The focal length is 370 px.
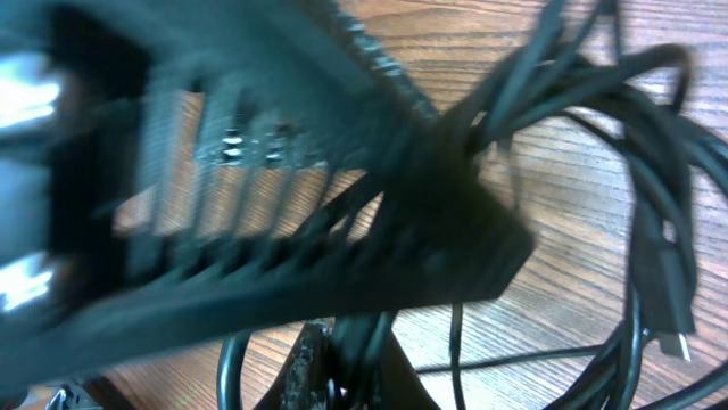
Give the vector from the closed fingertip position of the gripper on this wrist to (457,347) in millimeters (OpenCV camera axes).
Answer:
(71, 71, 175)

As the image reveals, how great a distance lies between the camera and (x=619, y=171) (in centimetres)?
22.7

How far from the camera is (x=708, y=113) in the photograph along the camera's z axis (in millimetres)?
209

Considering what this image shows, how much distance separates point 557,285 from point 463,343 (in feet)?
0.254

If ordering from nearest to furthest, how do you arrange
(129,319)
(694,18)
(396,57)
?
(129,319) → (694,18) → (396,57)

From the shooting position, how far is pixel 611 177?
0.751 ft

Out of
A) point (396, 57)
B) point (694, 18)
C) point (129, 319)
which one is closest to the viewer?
point (129, 319)

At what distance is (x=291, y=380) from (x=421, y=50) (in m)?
0.274

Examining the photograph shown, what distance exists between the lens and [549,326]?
9.55 inches

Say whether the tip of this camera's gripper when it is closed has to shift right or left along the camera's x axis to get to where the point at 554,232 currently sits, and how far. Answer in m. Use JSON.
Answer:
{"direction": "right", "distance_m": 0.128}

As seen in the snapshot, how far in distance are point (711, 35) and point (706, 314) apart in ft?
0.521

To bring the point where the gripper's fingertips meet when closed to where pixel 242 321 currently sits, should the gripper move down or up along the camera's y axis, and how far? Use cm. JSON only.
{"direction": "up", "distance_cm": 1.7}

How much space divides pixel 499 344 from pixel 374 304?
0.763ft

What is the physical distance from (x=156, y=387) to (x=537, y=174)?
1.487ft

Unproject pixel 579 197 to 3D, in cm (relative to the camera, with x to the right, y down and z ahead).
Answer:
(14.1, -0.4, 23.7)

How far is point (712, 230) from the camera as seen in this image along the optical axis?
0.207 m

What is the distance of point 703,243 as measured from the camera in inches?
8.23

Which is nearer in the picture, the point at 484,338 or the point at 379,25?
the point at 484,338

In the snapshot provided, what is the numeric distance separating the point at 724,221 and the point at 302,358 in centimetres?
25.4

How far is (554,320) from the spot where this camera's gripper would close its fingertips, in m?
0.199

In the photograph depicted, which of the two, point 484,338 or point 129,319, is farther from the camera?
point 484,338

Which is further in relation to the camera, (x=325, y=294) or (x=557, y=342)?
(x=557, y=342)

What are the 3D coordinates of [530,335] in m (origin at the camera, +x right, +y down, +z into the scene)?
(0.115, 0.089, 0.248)

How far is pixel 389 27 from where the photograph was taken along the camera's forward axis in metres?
0.298

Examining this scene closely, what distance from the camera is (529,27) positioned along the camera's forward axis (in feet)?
0.826

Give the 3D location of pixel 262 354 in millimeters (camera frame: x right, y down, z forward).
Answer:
(-94, 144, 350)

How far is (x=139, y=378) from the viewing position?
16.97 inches
